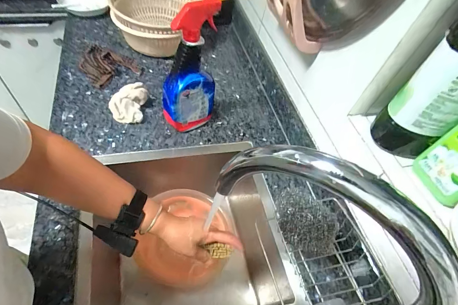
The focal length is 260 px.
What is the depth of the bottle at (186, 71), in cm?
55.9
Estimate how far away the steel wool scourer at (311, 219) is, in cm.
39.7
